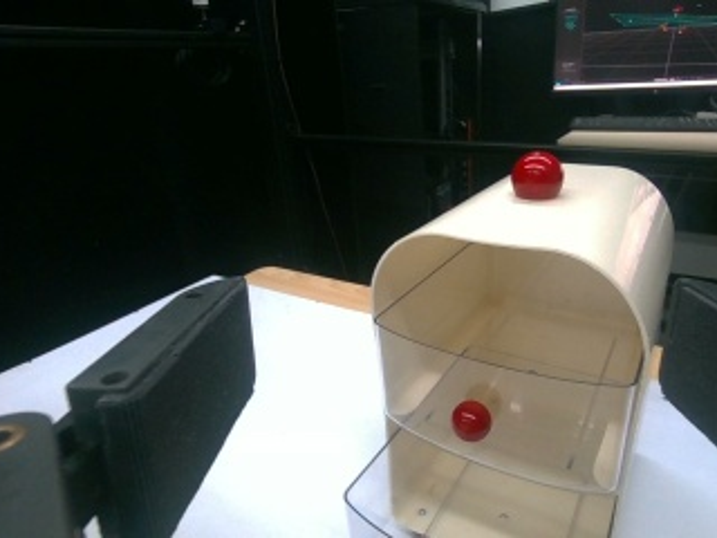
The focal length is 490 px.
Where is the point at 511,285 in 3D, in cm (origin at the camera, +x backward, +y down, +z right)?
(-36.7, 1.3, 11.9)

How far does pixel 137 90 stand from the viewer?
1.278m

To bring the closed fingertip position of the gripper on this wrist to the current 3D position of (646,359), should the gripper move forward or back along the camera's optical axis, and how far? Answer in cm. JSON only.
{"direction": "forward", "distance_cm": 6.1}

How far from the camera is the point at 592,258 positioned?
17.3cm

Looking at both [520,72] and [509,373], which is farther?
[520,72]

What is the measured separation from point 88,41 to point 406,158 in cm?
91.8

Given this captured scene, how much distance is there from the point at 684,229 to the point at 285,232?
1.505 m

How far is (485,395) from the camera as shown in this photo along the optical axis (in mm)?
204

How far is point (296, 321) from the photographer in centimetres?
58.7

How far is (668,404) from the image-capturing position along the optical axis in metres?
0.391

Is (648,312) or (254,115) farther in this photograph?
(254,115)

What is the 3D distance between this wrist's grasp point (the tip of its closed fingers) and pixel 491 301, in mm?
268

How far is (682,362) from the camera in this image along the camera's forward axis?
8.7cm

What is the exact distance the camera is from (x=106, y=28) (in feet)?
3.950

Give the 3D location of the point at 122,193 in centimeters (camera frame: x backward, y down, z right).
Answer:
(-129.6, -19.1, -59.6)

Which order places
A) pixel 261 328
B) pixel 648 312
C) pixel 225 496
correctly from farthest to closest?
1. pixel 261 328
2. pixel 225 496
3. pixel 648 312

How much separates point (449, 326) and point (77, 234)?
117.1 cm

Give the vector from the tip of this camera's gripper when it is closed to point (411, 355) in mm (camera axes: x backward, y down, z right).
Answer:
(-115, 34, 5)

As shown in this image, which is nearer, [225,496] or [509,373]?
[509,373]

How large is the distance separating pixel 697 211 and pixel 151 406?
212.8cm

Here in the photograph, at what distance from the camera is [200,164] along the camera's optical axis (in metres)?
1.457

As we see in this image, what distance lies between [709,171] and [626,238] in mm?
1001

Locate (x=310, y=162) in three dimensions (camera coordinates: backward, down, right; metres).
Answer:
(-1.631, -0.351, -0.154)

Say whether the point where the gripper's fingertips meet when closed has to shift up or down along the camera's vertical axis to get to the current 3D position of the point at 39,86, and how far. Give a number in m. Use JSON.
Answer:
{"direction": "up", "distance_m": 0.399}

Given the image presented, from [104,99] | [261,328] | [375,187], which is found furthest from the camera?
[375,187]

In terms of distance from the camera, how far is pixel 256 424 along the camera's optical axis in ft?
1.397

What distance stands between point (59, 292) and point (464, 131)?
158.3cm
